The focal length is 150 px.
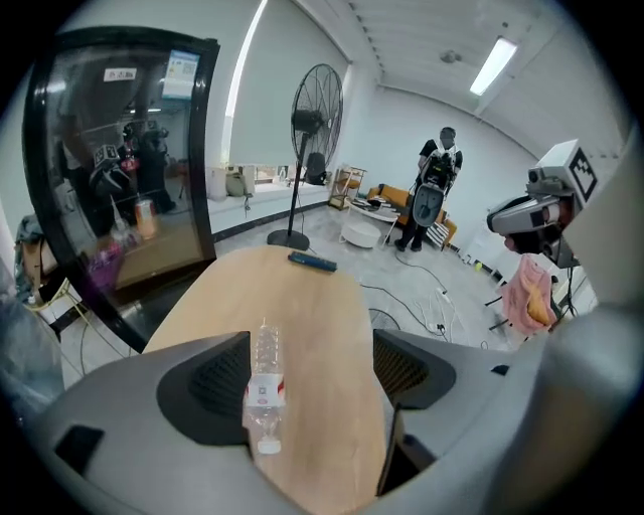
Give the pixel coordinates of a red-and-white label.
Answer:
(264, 387)

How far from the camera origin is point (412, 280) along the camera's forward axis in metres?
1.43

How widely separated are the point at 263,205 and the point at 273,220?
0.935 ft

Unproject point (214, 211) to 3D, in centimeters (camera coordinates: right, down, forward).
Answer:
(-83.8, -37.4, 105.1)

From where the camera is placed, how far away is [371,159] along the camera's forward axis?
2766mm

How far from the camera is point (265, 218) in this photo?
5.271 ft

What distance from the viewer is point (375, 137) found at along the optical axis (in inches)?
98.89

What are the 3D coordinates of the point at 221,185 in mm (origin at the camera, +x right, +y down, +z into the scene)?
(-748, -558, 984)

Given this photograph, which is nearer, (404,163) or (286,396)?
(286,396)

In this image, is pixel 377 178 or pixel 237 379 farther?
pixel 377 178

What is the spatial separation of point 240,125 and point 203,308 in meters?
1.52

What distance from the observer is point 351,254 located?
153.9 cm

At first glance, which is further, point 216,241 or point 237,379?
point 216,241

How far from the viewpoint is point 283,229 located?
1569mm

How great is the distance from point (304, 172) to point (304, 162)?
3.885ft

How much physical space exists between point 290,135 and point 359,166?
1959mm

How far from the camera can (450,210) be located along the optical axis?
254.0 cm

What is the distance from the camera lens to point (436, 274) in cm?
166.2
